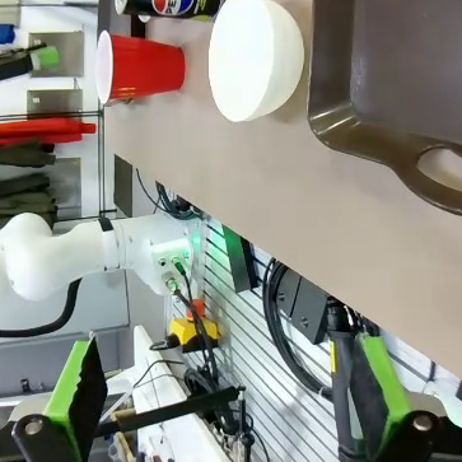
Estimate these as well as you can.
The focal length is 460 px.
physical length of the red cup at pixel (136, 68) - 12.2 centimeters
